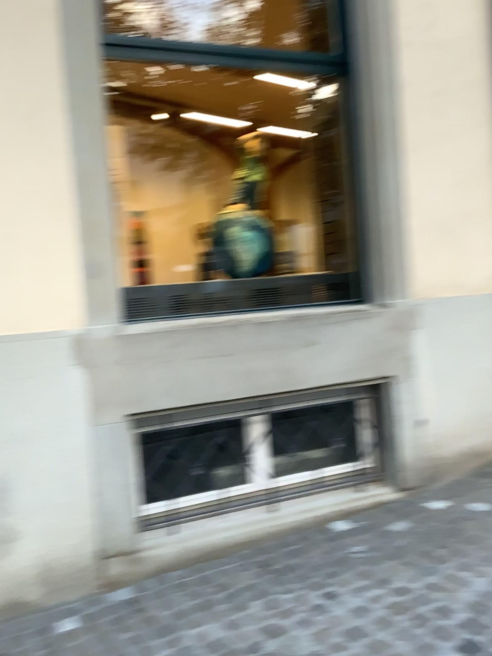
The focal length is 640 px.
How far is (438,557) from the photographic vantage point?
111 inches

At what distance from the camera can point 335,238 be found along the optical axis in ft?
12.4

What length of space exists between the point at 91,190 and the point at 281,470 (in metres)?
1.70

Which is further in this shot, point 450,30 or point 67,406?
point 450,30

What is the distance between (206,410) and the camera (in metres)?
3.07

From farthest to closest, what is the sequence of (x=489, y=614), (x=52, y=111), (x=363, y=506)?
(x=363, y=506)
(x=52, y=111)
(x=489, y=614)

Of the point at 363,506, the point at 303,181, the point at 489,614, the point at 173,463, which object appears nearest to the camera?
the point at 489,614

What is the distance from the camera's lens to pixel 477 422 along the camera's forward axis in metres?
3.66

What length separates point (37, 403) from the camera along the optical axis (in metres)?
2.77

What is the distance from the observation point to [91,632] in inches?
102

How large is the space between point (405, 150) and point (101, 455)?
7.19 feet

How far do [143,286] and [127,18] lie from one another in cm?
125

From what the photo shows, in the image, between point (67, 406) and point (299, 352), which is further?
point (299, 352)

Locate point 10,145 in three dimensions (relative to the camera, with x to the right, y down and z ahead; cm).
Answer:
(-100, -78, 270)

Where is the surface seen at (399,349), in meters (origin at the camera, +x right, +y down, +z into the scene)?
(0.81, 0.11, 3.42)

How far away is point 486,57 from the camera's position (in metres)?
3.65

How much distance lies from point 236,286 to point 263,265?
10.0 inches

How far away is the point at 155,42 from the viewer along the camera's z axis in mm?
3034

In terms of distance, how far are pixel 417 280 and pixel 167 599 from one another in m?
2.01

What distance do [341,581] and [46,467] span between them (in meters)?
1.34

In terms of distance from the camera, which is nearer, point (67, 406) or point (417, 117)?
point (67, 406)

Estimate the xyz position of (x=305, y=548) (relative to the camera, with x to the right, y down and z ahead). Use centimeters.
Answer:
(28, 103, 307)

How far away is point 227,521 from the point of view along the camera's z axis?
317 centimetres
